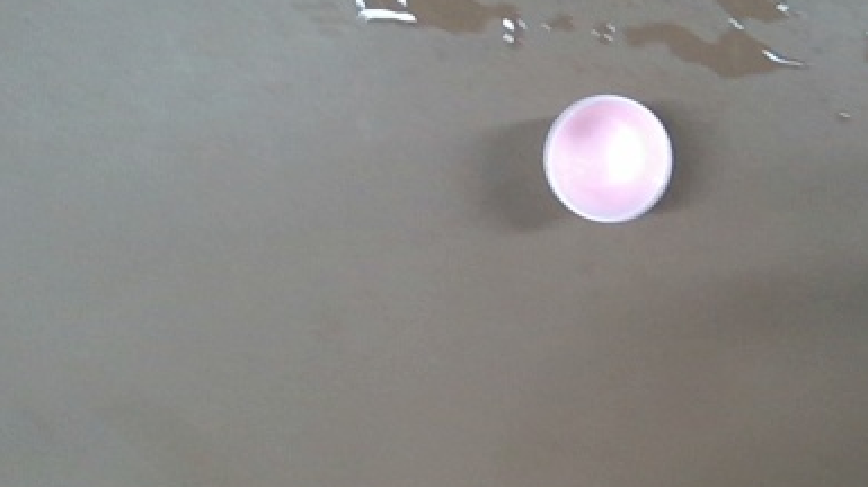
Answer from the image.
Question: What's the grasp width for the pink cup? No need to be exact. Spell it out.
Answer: eight centimetres

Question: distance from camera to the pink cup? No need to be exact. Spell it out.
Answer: fifty-six centimetres

